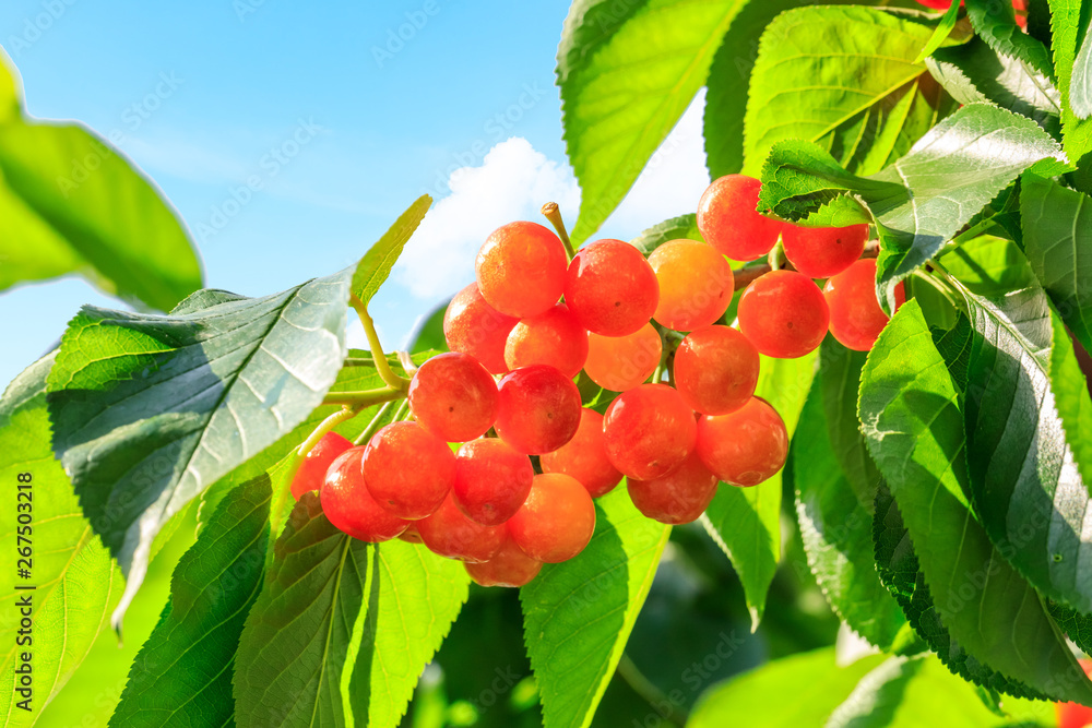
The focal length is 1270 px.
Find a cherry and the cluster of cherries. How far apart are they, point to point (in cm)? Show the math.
Cherry: pixel (408, 469), depth ≈ 26.0 cm
Cluster of cherries: pixel (620, 354), depth ≈ 28.2 cm
Offset in the image plane ≈ 5.1 cm
Depth offset = 28.2 - 26.0 = 2.2 cm
Straight-line distance = √(offset in the image plane² + depth offset²) = √(5.1² + 2.2²) = 5.6 cm
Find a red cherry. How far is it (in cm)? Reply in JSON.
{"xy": [356, 502], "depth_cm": 27.1}
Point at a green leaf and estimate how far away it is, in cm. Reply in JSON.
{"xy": [186, 402], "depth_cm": 23.4}
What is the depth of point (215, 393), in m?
0.234
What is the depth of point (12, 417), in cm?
28.5
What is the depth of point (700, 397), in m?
0.276
